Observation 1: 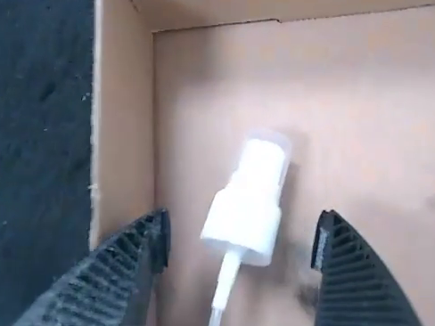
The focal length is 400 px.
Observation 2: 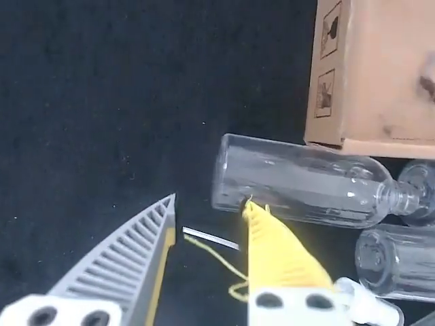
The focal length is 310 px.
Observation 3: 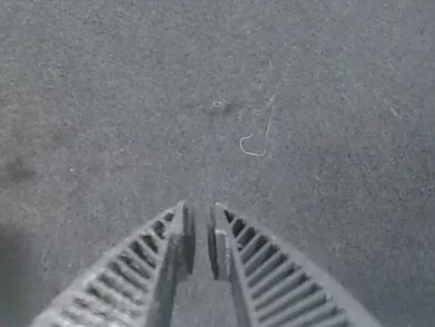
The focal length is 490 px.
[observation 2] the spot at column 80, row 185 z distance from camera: 7.5 in
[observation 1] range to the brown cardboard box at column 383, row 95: 5.7 in
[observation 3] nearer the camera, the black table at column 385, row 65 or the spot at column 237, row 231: the spot at column 237, row 231
